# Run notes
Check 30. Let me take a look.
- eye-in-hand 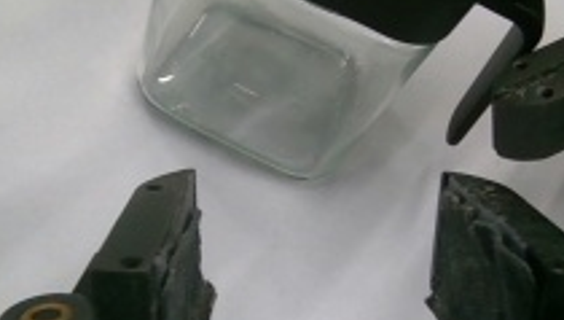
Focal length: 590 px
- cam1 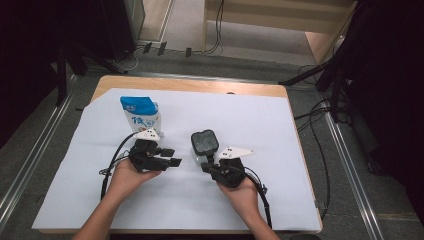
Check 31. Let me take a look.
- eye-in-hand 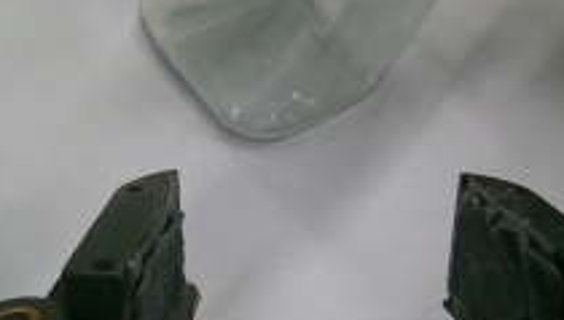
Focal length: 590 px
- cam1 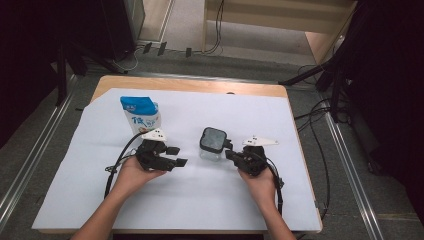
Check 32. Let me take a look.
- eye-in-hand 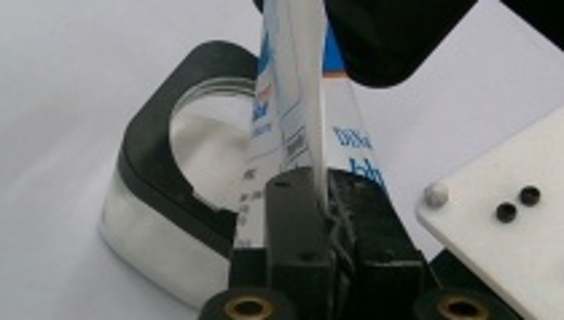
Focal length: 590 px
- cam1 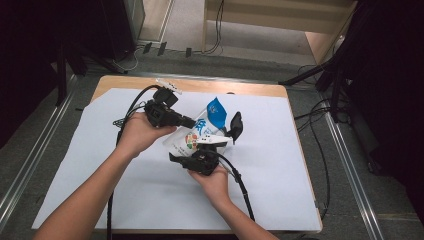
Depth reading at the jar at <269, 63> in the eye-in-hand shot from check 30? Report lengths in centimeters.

21.6 cm

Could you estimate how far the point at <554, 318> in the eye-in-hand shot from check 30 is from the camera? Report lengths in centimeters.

7.6 cm

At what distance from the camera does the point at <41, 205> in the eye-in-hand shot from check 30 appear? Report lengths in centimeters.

15.5 cm

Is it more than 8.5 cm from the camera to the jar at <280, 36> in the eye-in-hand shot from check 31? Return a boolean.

True

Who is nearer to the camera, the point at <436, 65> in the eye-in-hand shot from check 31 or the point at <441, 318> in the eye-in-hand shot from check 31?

The point at <441, 318> in the eye-in-hand shot from check 31

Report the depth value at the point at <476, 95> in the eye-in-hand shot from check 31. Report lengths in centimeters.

23.7 cm

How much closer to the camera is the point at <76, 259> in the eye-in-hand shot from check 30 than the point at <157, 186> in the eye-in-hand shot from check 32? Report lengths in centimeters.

4.3 cm

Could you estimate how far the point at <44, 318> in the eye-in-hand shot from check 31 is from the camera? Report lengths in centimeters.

6.7 cm

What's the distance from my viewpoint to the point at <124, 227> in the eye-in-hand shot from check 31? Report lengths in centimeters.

8.1 cm

